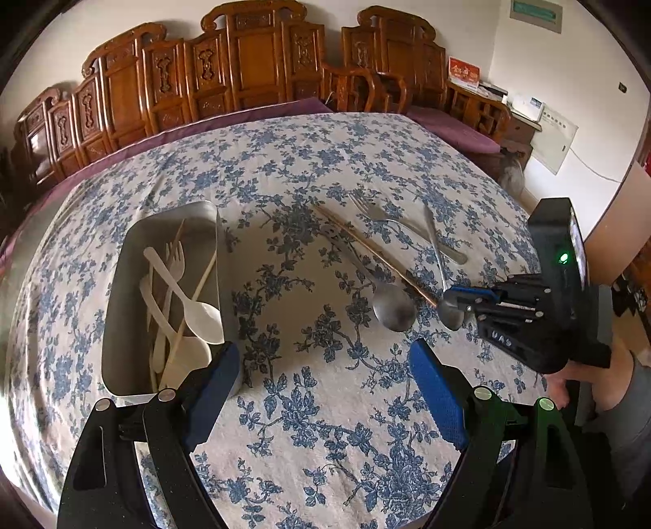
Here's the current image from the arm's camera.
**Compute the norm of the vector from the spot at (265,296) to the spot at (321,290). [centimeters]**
My estimate is 5.7cm.

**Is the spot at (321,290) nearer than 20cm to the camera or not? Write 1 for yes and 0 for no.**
0

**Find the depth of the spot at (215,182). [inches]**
14.6in from the camera.

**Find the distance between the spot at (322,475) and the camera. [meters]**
It's about 0.150m away.

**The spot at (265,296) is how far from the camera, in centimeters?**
Somewhere near 24.8cm.

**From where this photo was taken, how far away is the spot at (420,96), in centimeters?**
Its depth is about 115.0cm.

